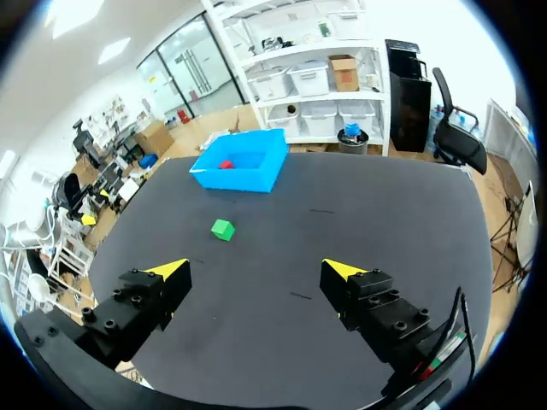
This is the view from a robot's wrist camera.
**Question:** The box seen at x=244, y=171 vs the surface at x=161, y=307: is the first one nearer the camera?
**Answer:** no

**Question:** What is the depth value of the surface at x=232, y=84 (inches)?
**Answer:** 117.5

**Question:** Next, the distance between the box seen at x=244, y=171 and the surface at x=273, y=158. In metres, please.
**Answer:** 0.074

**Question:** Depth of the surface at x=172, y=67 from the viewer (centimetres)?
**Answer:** 284.3

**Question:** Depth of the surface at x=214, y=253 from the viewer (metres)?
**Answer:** 0.346

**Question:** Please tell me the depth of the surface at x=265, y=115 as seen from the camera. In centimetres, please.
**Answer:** 159.3

